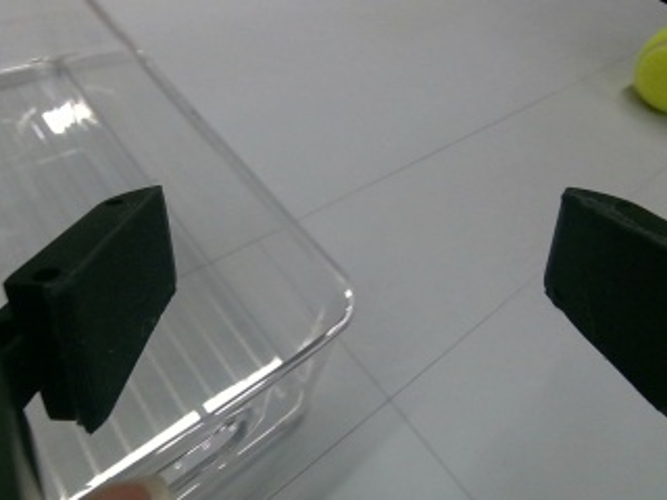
Euclidean pixel (322, 432)–pixel (267, 301) (cm):
6
depth at pixel (636, 188) (cm):
28
pixel (65, 32) camera distance (cm):
28
estimated depth of pixel (288, 417) (cm):
16
